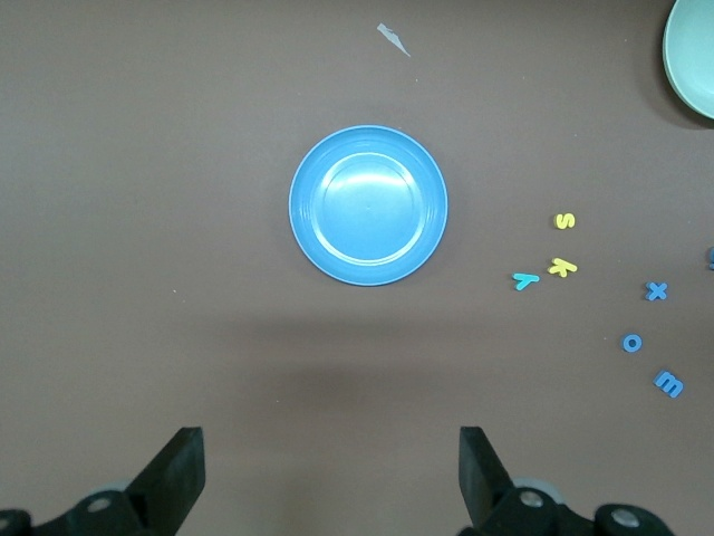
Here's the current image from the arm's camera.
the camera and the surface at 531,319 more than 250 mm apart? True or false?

True

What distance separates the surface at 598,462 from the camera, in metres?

0.607 m

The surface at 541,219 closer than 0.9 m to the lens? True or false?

True

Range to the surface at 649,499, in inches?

24.2 in

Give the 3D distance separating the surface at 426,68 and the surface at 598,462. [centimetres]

58.9 cm

